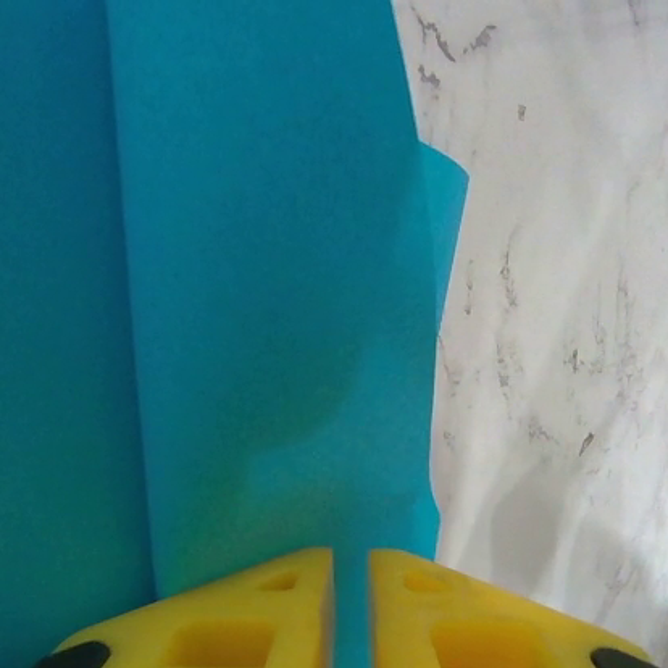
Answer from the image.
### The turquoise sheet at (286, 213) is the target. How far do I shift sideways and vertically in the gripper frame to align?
left by 0.8 cm, up by 5.2 cm

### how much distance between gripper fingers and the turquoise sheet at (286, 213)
5.4 cm

